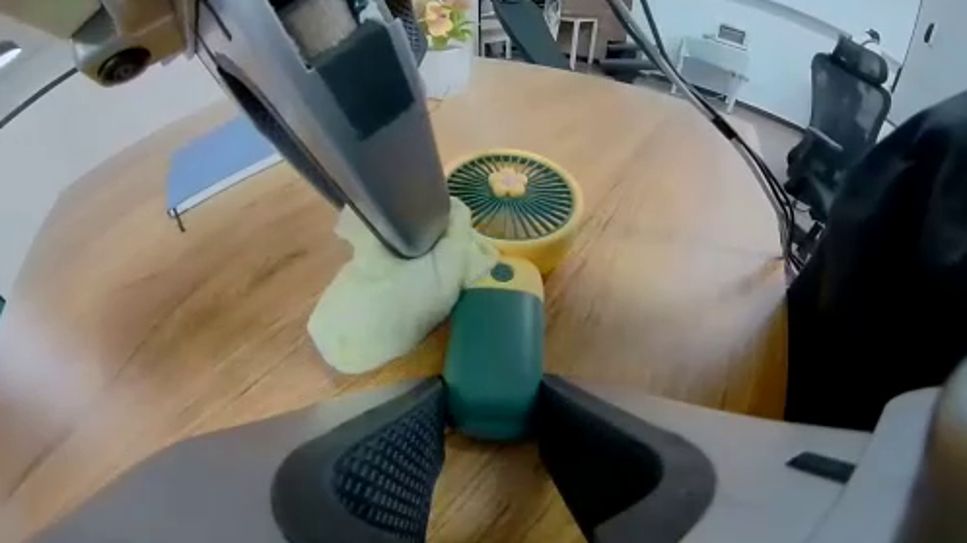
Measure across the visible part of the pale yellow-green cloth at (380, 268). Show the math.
Physical size ~ 5.4 cm
Edge pixels: (337, 225), (436, 324)
Apparent size = sqrt((436 - 337)**2 + (324 - 225)**2) = 140 px
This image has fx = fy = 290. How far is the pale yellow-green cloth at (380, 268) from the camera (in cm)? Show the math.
Distance from the camera = focal length * physical size / apparent size = 290 * 5.4 / 140 = 11.2 cm
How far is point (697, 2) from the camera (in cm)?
280.0
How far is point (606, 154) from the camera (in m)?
0.275
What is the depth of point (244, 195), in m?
0.220
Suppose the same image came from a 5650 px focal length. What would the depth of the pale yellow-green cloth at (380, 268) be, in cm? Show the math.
Distance from the camera = focal length * physical size / apparent size = 5650 * 5.4 / 140 = 217.9 cm
